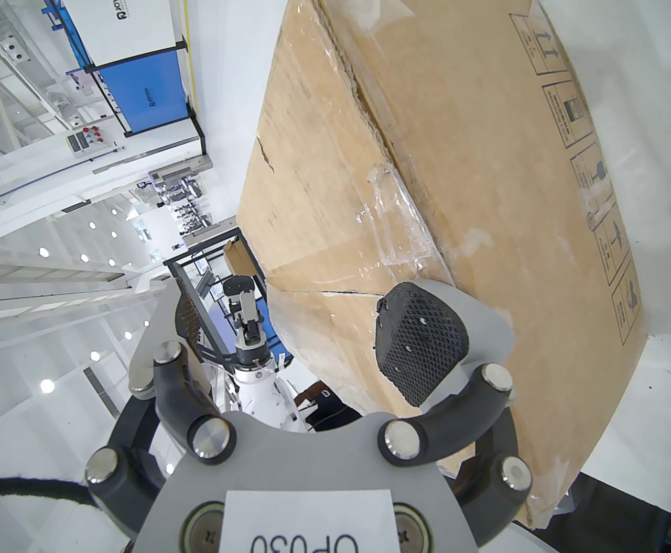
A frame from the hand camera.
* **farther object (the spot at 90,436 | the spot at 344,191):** the spot at 90,436
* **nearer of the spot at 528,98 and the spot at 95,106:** the spot at 528,98
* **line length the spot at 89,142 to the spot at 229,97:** 7.2 ft
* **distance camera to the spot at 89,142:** 10.0 ft
